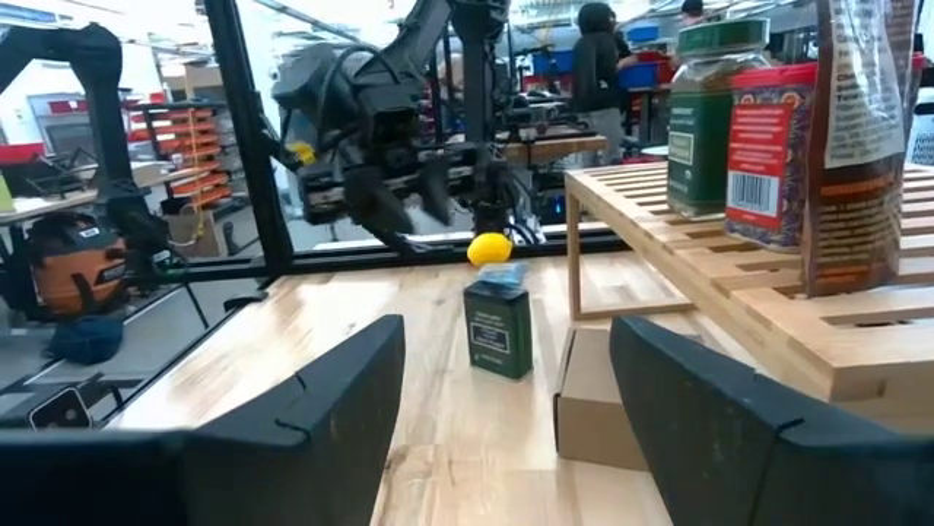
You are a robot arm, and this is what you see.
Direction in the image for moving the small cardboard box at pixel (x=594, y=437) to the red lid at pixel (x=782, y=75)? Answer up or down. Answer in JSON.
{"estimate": "up"}
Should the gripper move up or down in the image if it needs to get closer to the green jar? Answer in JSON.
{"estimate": "up"}
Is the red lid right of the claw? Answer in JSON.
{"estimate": true}
